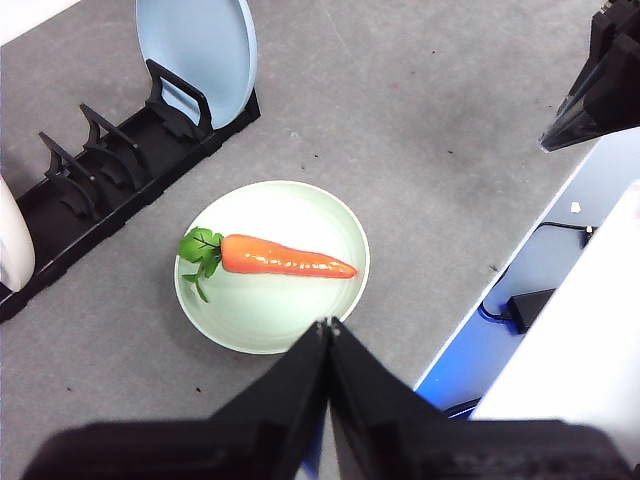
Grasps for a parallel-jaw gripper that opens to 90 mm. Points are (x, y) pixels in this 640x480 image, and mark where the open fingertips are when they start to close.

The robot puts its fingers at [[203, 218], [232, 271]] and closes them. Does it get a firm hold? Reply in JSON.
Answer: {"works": false, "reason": "finger_hits_object"}

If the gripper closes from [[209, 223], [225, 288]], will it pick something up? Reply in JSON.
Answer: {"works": false, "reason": "too_narrow"}

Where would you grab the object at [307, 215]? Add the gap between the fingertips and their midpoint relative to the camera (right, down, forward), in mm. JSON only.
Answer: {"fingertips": [[260, 232], [273, 286]], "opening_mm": 68, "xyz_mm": [-65, 19, 488]}

